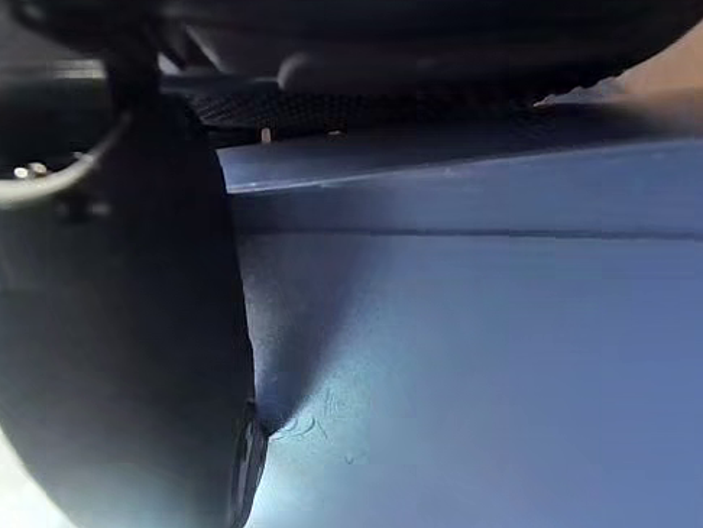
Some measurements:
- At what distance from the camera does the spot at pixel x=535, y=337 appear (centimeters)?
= 5.6
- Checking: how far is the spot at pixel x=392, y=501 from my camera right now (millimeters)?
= 79
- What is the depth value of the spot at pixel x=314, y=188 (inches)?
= 2.5
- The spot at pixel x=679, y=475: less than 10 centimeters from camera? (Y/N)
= Y
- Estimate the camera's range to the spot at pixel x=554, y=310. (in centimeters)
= 5.4
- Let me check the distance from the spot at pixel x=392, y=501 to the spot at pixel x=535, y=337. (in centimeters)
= 4.3
